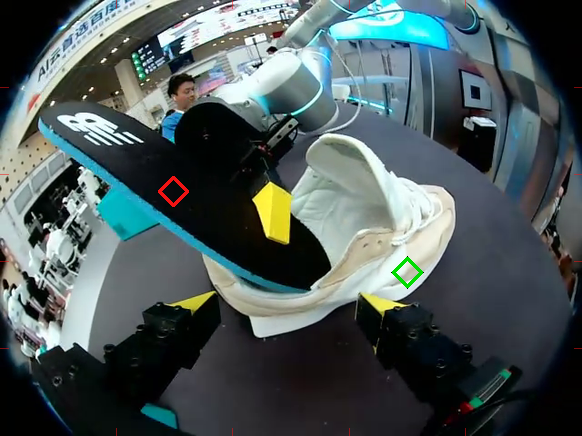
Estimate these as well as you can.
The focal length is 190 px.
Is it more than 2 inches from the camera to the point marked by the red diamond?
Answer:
Yes
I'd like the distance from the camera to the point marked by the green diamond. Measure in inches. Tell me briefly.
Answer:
5.8 inches from the camera.
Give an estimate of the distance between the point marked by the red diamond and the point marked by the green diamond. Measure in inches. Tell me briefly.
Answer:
Estimated: 7.4 inches.
